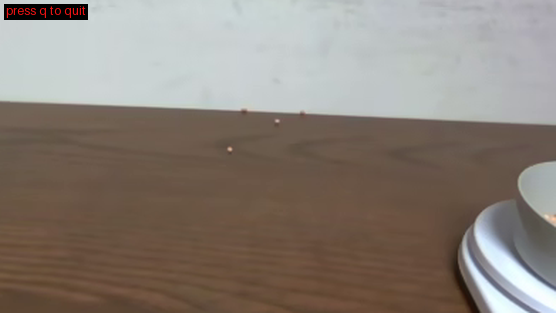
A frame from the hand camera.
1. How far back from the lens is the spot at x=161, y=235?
14.7 in.
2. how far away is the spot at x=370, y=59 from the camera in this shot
23.5 in.
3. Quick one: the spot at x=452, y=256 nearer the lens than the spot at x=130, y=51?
Yes.
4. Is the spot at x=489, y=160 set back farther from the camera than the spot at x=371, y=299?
Yes.
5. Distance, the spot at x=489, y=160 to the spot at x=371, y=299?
11.3 in.
